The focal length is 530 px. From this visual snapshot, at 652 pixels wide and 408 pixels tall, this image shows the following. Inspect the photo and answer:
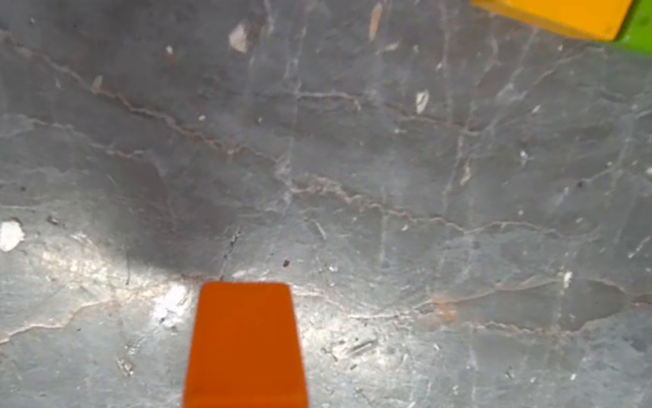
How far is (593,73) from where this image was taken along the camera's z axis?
148mm

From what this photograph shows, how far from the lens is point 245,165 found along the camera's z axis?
5.17 inches

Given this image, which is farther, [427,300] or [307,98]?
[427,300]

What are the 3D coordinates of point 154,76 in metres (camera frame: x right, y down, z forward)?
(-0.040, -0.027, 0.120)

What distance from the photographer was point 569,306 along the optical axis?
16.8 centimetres

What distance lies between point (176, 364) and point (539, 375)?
112mm

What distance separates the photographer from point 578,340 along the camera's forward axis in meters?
0.173

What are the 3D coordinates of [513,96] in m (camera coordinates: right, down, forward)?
(0.044, -0.024, 0.145)

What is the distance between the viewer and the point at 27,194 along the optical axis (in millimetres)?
119

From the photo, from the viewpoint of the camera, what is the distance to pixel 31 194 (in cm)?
11.9

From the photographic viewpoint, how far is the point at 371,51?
132 millimetres

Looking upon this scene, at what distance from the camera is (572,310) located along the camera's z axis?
0.169 meters

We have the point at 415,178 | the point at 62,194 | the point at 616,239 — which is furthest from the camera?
the point at 616,239

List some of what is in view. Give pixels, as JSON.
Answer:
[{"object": "orange block", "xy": [245, 405]}]

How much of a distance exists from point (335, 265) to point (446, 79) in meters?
0.050

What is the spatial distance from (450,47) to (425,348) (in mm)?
78

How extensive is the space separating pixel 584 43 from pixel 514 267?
55 mm
